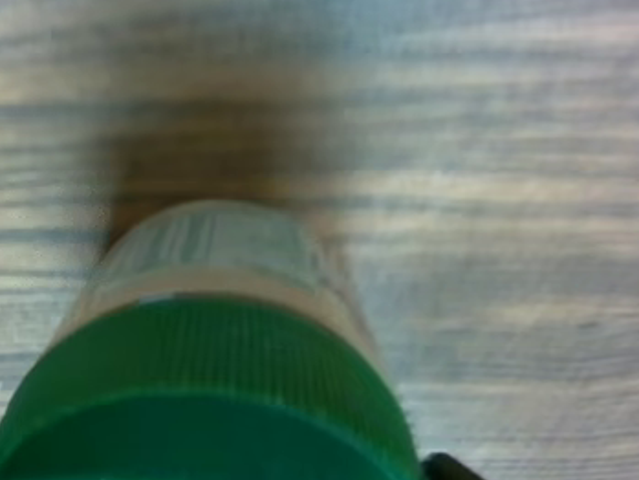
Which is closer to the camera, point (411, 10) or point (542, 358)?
point (411, 10)

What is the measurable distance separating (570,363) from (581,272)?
0.085 ft

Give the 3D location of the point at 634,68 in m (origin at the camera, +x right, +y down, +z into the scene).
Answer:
(0.068, -0.038, 0.145)

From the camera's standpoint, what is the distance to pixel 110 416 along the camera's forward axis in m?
0.06

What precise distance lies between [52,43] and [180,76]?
0.03 m

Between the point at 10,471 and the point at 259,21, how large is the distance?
0.10m

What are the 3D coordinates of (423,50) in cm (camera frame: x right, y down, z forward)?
(2.2, -4.2, 13.8)

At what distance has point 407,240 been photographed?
15.1cm

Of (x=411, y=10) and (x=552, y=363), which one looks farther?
(x=552, y=363)

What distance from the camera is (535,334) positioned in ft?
0.54

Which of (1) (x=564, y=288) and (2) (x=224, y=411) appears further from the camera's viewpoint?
(1) (x=564, y=288)

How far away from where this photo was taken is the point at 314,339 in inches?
3.22

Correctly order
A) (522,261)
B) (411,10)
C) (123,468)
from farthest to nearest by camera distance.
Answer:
(522,261)
(411,10)
(123,468)

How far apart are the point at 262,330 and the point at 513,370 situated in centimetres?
10.8

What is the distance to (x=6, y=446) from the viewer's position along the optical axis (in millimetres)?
63

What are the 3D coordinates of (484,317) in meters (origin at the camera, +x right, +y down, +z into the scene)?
(0.041, 0.020, 0.160)

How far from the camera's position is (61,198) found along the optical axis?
137 millimetres

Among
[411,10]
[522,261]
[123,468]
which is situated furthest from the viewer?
[522,261]

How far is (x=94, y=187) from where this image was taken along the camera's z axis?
0.450 ft

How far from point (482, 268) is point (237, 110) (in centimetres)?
7.2

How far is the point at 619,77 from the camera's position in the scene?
145 millimetres

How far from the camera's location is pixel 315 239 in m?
0.15

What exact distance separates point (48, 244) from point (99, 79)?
1.68 inches
